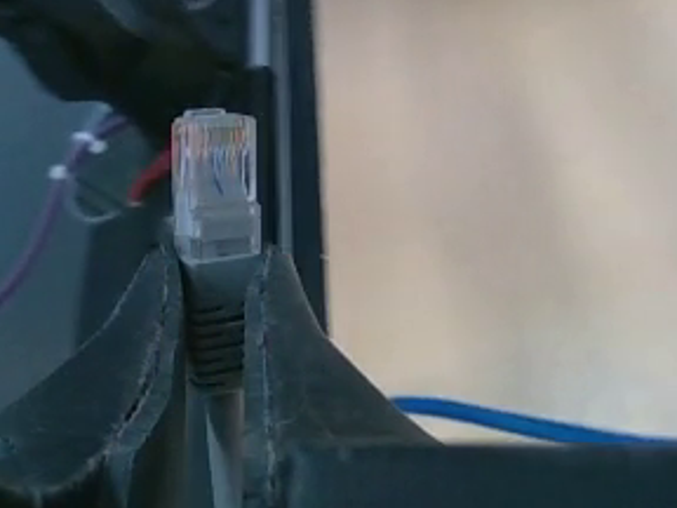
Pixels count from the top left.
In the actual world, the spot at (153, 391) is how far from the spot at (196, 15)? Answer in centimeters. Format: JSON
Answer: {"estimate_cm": 48.9}
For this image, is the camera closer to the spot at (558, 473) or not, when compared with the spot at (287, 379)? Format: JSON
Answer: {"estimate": true}
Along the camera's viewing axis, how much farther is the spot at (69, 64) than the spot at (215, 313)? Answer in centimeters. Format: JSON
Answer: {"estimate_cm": 29.7}
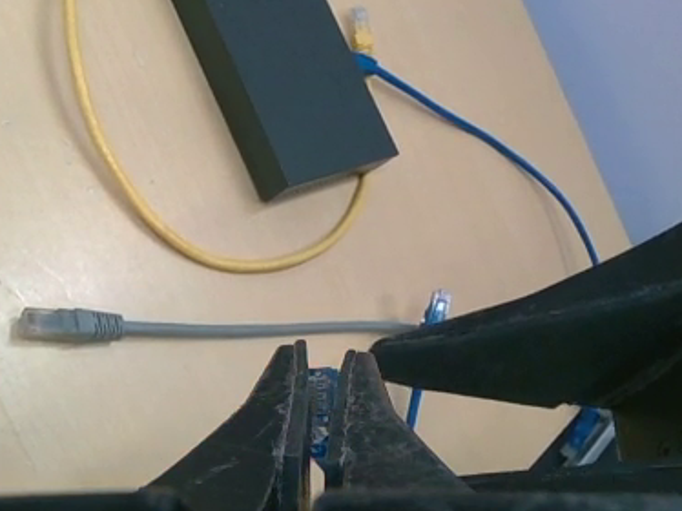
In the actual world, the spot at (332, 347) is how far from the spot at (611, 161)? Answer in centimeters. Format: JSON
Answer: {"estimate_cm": 45.7}
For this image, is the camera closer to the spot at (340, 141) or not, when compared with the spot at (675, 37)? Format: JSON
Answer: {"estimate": true}
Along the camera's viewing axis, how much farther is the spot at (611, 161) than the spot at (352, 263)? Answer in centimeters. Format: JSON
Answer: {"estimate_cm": 29.2}
